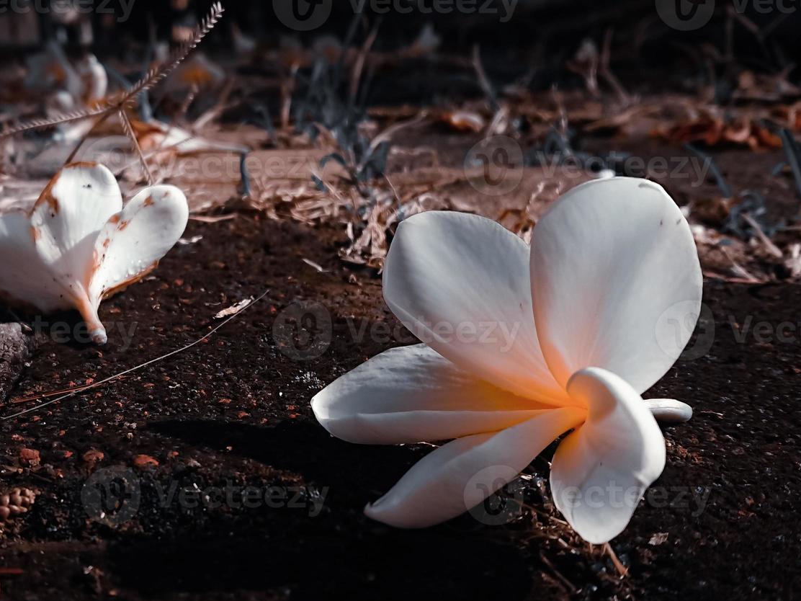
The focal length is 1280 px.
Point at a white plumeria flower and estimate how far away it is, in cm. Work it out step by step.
Position in the image: (530, 354)
Endpoints: (368, 508), (688, 226)
Size in the image = sqrt((688 - 368)^2 + (508 - 226)^2) = 427 px
Physical size ≈ 6.8 cm
Distance = focal length * physical size / size in the image = 1280 * 6.8 / 427 = 20.4 cm
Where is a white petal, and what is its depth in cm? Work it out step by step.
Position in the image: (414, 401)
Endpoints: (312, 399), (547, 406)
Size in the image = sqrt((547 - 312)^2 + (406 - 399)^2) = 235 px
Physical size ≈ 4.0 cm
Distance = focal length * physical size / size in the image = 1280 * 4.0 / 235 = 21.8 cm
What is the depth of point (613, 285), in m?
0.204
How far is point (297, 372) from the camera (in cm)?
25.8
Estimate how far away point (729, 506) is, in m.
0.216
